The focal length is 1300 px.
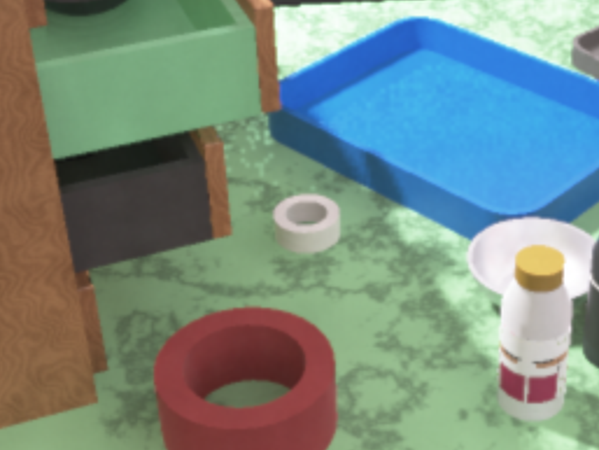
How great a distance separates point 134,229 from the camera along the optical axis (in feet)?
2.644

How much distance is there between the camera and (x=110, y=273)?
0.961 metres

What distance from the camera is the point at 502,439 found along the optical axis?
80.4cm

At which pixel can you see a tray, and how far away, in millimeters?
[464, 127], 1100 millimeters

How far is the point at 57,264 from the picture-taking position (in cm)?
78.1

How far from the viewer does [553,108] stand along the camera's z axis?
3.669ft

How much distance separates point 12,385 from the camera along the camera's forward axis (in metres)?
0.819
